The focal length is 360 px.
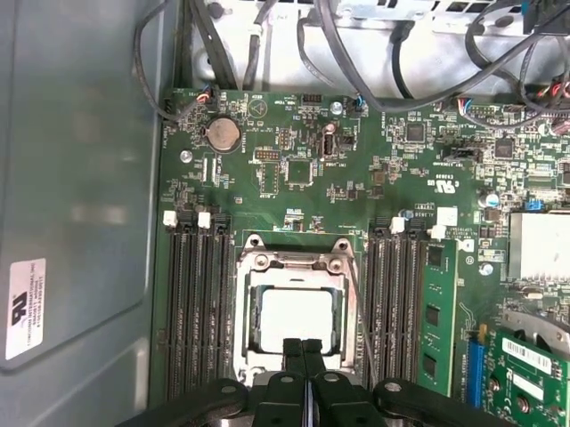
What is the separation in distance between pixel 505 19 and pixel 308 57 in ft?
0.445

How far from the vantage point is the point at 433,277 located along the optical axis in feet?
0.682

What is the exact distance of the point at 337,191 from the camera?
22.5cm

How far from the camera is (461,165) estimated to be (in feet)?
0.742

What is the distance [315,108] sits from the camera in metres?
0.226

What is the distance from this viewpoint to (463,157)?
22.2cm

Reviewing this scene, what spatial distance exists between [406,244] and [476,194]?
0.057 meters

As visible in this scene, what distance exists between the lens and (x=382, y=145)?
226mm

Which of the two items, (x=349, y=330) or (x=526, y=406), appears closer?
(x=526, y=406)

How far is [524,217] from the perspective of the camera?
21.6cm

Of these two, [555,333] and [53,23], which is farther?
[555,333]

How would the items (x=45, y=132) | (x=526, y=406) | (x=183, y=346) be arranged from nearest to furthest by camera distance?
(x=45, y=132)
(x=526, y=406)
(x=183, y=346)

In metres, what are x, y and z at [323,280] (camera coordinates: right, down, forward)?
(0.025, 0.039, 0.217)

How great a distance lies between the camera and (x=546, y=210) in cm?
22.4

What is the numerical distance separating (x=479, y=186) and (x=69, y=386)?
0.246 meters

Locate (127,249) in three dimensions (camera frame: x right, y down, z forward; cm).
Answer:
(-8.3, 1.7, 18.9)

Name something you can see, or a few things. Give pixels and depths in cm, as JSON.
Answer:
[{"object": "cpu", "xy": [295, 313], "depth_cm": 21.5}]

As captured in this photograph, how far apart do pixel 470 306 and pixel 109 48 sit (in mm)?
249
